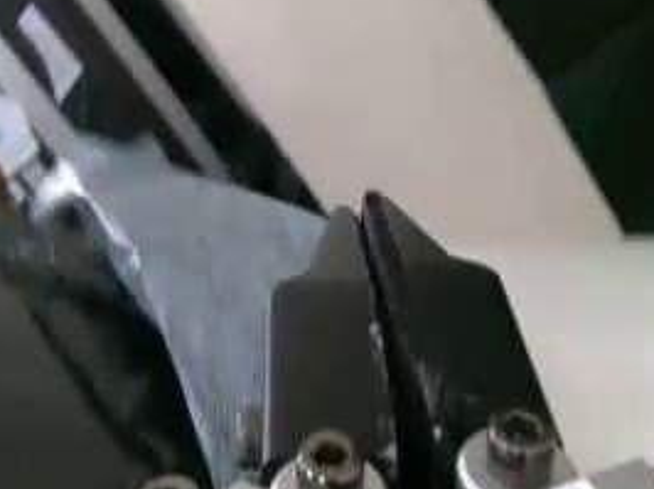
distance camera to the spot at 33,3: 44.6 inches
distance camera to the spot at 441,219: 29.1 inches
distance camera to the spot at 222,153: 52.8 inches
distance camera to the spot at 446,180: 27.4 inches
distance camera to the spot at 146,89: 48.4 inches
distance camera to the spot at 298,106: 30.9 inches
